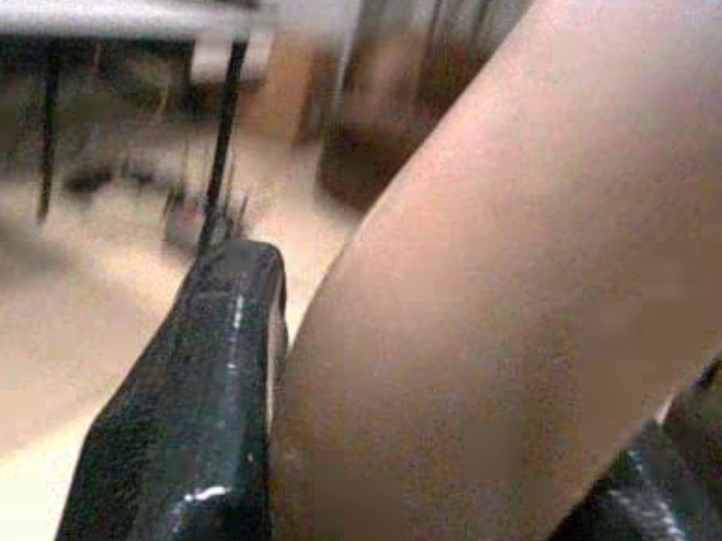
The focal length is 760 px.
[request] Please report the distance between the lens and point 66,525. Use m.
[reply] ~0.057m
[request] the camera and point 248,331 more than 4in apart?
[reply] no
